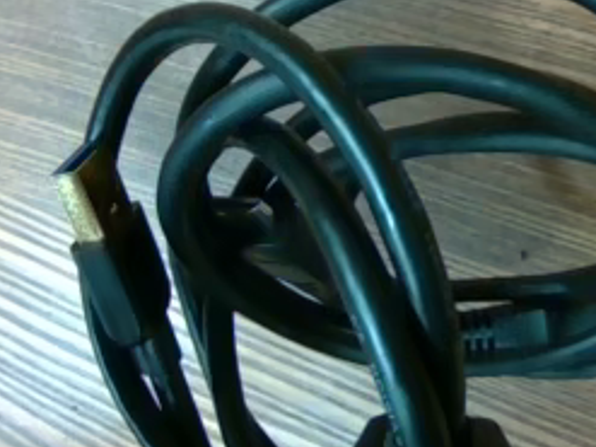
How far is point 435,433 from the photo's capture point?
0.09 m

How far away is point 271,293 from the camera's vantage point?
13.5 centimetres

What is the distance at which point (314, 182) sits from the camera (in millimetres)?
100

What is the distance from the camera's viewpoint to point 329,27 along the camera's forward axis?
24.6 cm

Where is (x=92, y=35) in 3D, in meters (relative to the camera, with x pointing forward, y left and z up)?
(0.293, 0.072, 0.068)

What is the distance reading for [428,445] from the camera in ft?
0.28

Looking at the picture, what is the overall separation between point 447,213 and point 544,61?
56 mm

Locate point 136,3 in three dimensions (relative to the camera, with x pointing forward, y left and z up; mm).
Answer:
(280, 55, 76)

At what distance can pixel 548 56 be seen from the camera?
212mm

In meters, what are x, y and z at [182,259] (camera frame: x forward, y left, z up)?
(0.133, 0.018, -0.006)

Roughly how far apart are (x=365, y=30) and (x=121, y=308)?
139mm

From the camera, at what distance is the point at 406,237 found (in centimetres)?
9.1

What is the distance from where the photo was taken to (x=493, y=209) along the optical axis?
232 mm

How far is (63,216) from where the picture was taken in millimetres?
322

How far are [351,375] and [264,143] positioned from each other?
0.18m
